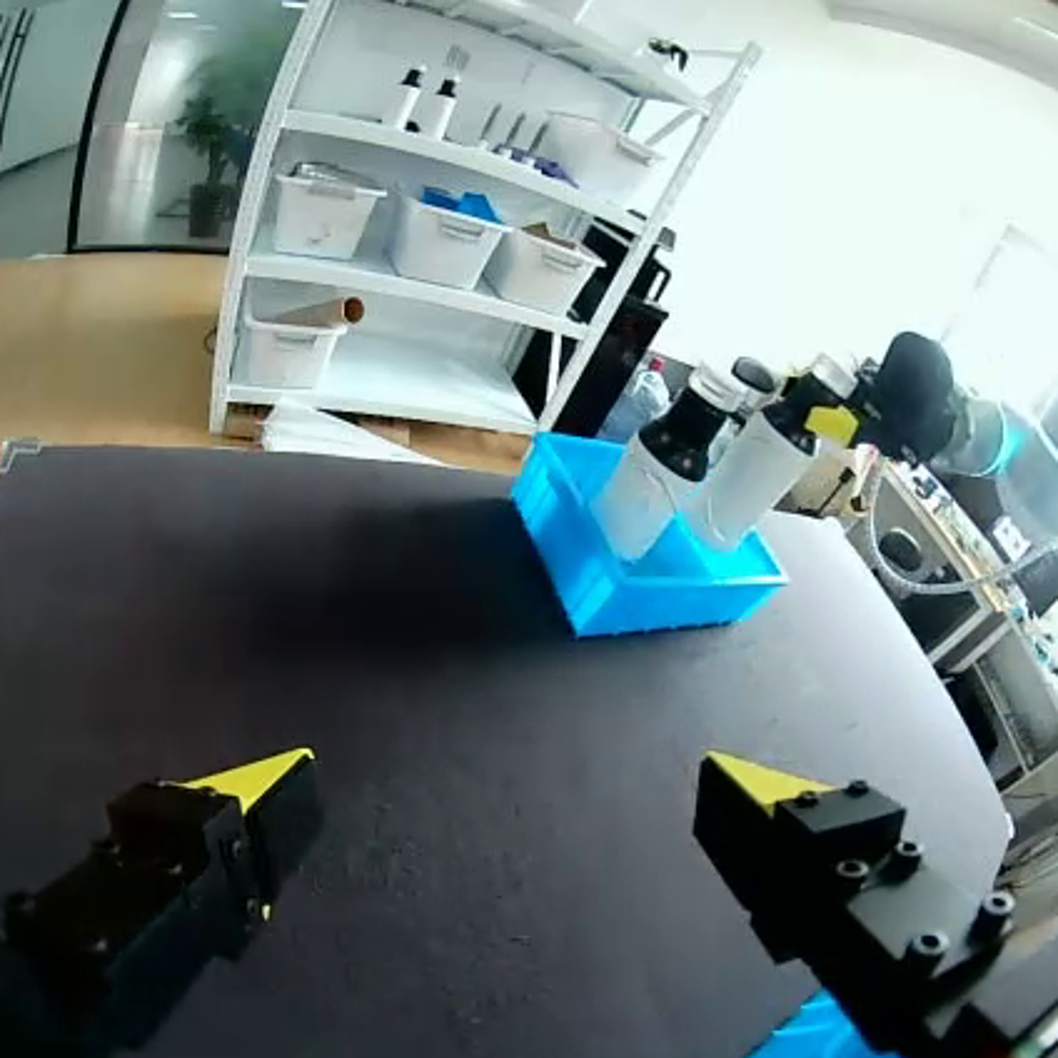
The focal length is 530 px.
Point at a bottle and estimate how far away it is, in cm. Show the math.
Location: (662, 467)
Opposite edges: (636, 436), (697, 484)
Apparent span = sqrt((697 - 636)**2 + (484 - 436)**2) = 78 px
Real span ~ 5.8 cm
Distance = focal length * real span / apparent span = 530 * 5.8 / 78 = 39.4 cm
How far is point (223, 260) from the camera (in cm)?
216.8
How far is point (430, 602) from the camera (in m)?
0.36
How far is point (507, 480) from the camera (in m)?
0.50
